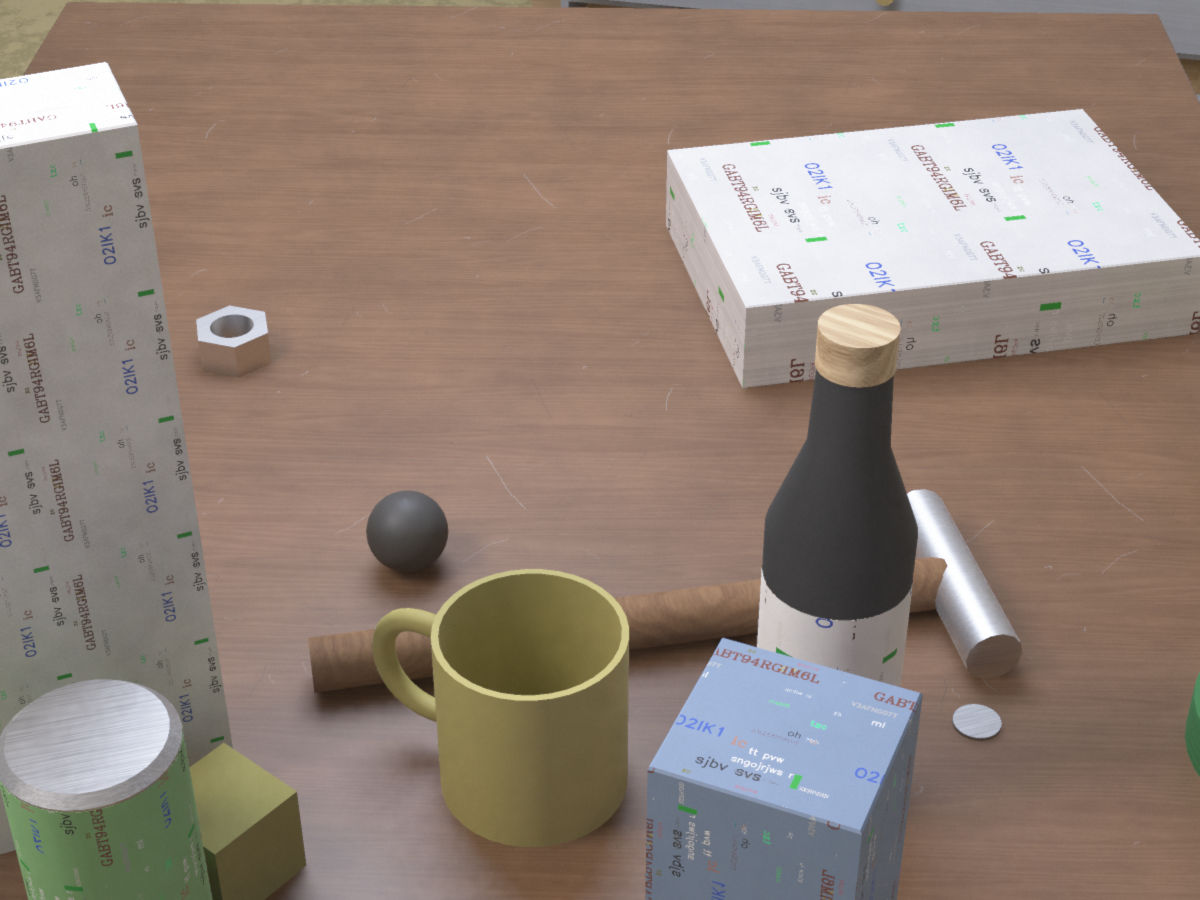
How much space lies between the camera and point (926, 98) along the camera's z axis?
1.393m

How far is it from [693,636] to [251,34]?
749mm

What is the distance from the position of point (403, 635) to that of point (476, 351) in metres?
0.274

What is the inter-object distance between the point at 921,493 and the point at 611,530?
0.155 m

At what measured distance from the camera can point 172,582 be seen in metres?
0.783

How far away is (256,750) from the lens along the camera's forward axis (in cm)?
87.6

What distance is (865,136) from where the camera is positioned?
1.231 m

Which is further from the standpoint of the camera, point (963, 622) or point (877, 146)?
point (877, 146)

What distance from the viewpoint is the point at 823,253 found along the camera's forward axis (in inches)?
43.96

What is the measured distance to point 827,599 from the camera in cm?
76.6

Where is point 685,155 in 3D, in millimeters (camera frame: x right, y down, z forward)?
(52, -179, 1211)

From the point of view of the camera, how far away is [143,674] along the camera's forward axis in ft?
2.635

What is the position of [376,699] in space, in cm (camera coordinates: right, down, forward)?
(-10.1, 11.3, 90.2)

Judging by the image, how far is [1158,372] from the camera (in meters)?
1.116

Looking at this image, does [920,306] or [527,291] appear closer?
[920,306]

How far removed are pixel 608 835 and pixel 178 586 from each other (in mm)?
207

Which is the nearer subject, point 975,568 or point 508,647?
point 508,647
